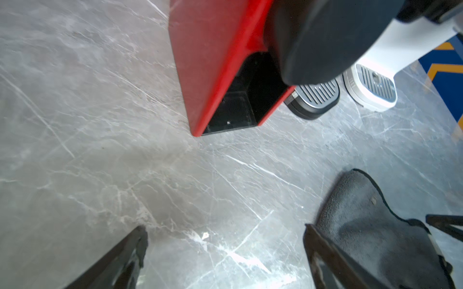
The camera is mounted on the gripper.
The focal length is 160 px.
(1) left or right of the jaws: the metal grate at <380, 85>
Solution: Pretty sure it's right.
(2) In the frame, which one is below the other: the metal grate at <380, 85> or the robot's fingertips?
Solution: In the frame, the robot's fingertips are below the metal grate at <380, 85>.
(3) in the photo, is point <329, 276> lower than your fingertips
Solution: Yes.
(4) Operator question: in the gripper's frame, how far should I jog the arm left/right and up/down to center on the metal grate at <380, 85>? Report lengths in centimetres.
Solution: Move the gripper 32.0 cm to the right and 3.4 cm up.
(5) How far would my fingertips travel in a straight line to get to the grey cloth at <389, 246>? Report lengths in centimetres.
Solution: 25.6 cm away.
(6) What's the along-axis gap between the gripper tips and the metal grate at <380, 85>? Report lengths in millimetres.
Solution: About 287 mm.
